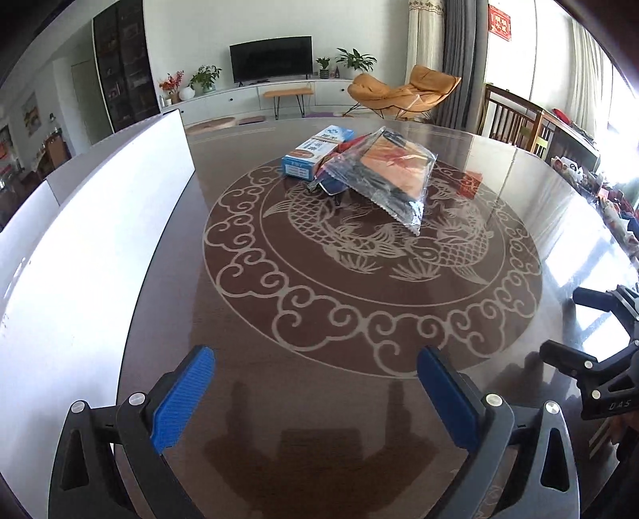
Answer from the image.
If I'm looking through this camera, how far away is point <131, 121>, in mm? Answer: Around 2013 mm
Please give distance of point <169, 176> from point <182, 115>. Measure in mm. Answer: Around 2891 mm
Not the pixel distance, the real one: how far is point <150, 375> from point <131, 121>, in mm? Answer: Around 3555 mm
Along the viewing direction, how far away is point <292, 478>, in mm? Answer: Around 92 mm
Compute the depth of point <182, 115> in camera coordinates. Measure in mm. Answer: Around 2091 mm
